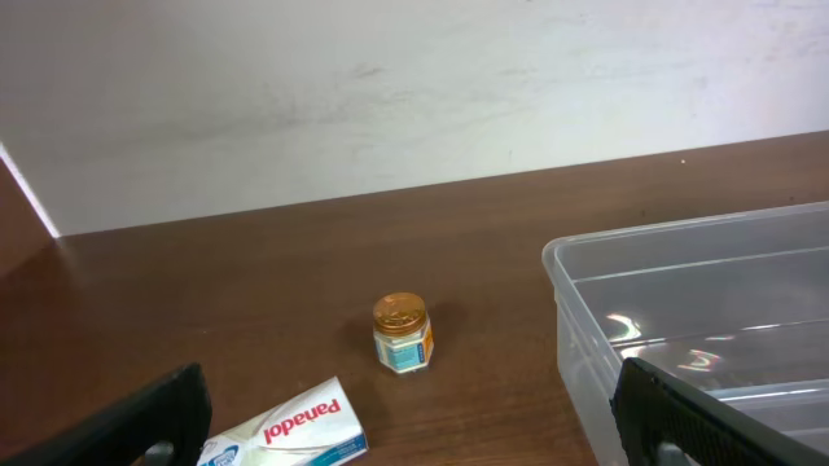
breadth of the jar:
0.04 m
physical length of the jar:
0.06 m
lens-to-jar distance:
0.31 m
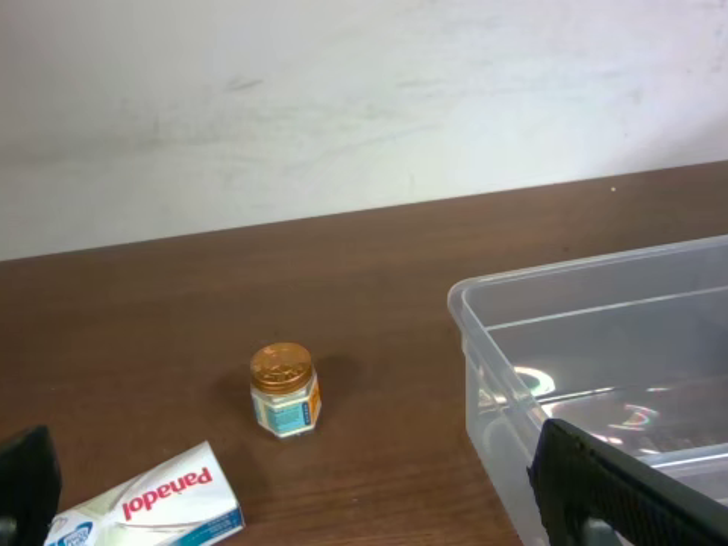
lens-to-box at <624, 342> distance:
0.30 m
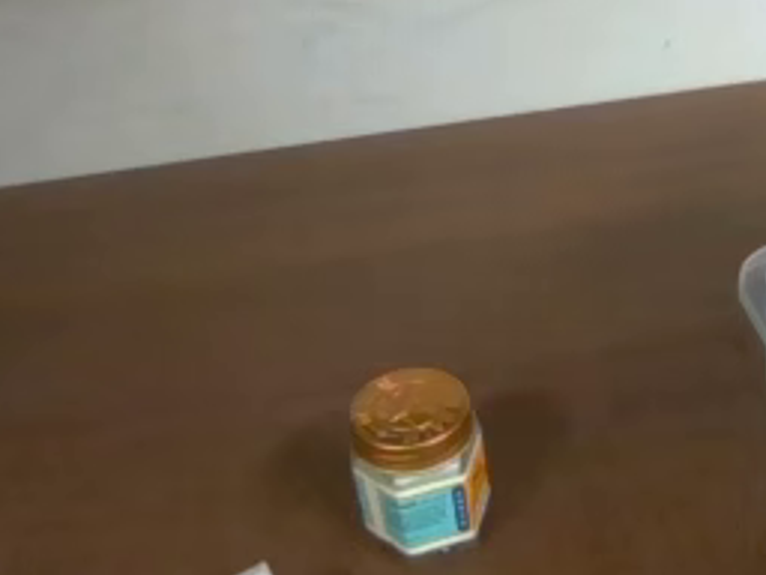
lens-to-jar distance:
0.31 m
